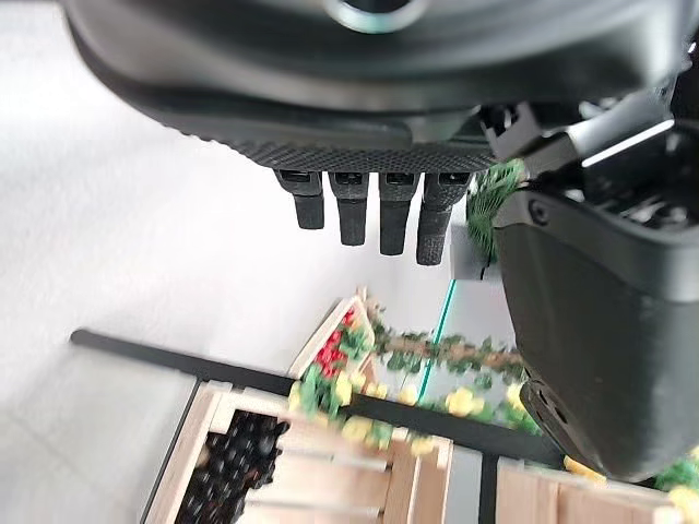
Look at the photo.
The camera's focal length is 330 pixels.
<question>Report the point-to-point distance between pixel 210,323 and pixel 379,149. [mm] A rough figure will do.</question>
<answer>852</answer>
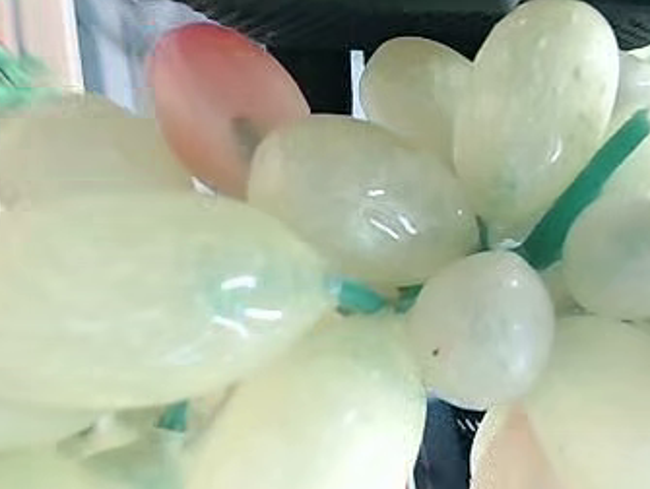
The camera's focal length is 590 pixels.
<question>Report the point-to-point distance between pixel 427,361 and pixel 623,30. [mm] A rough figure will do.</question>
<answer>47</answer>
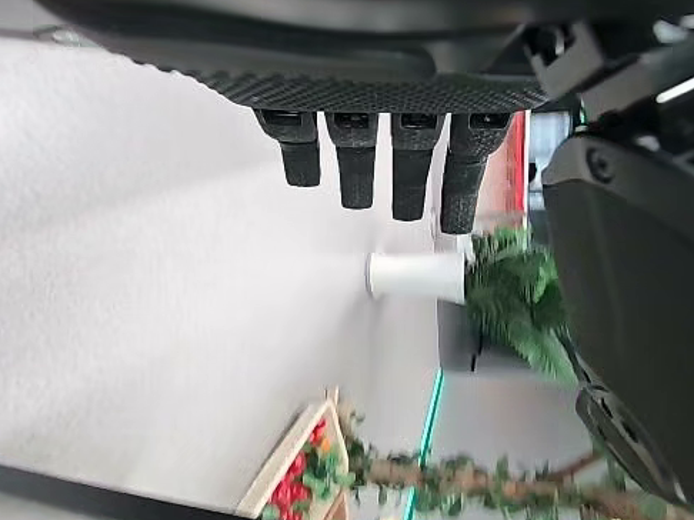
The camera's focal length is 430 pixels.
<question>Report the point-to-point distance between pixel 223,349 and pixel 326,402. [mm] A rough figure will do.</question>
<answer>533</answer>
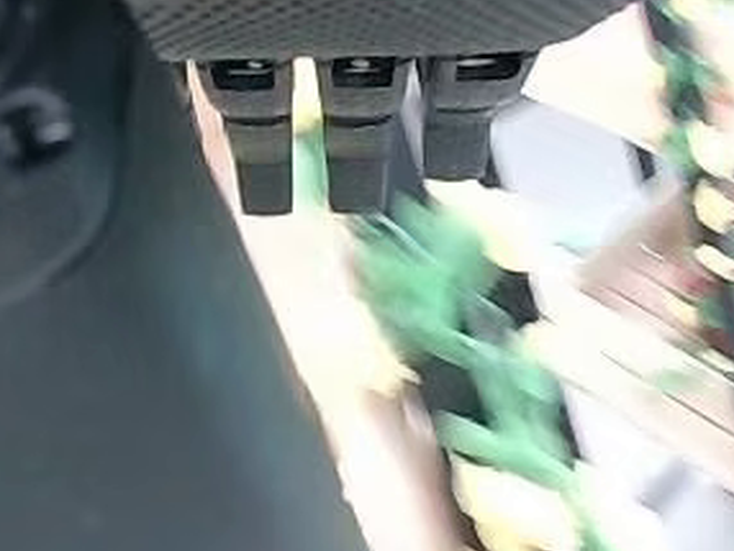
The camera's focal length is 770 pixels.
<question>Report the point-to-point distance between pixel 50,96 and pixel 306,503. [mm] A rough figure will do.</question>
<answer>48</answer>
